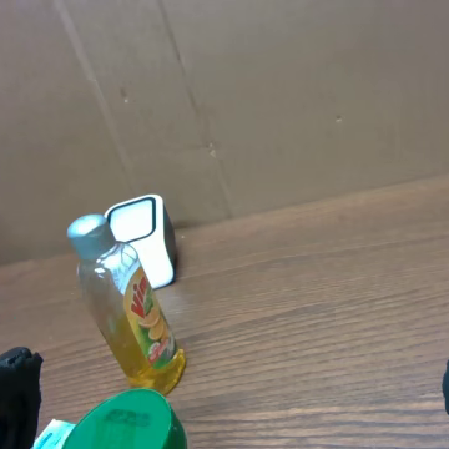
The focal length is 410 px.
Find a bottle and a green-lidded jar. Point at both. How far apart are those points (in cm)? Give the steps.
Bottle: pixel (126, 312), depth ~ 31.9 cm
Green-lidded jar: pixel (132, 423), depth ~ 22.6 cm
Gap across the image ~ 5.3 cm
Depth gap = 31.9 - 22.6 = 9.3 cm
Total distance = sqrt(gap across the image**2 + depth gap**2) = sqrt(5.3**2 + 9.3**2) = 10.7 cm
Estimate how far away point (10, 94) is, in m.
0.61
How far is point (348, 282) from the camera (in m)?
0.42
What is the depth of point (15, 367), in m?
0.09
